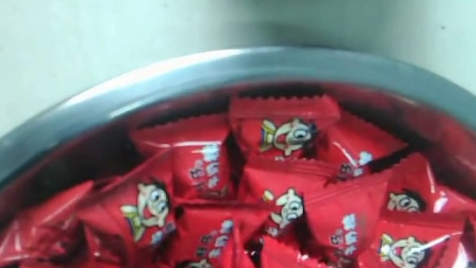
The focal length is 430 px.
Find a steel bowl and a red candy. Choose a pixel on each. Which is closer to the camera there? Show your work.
Steel bowl: pixel (76, 141), depth ≈ 9.2 cm
Red candy: pixel (281, 127), depth ≈ 11.5 cm
Depths: 9.2 < 11.5
Answer: steel bowl
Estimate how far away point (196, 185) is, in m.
0.12
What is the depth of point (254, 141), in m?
0.12
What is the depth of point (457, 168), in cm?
14.0
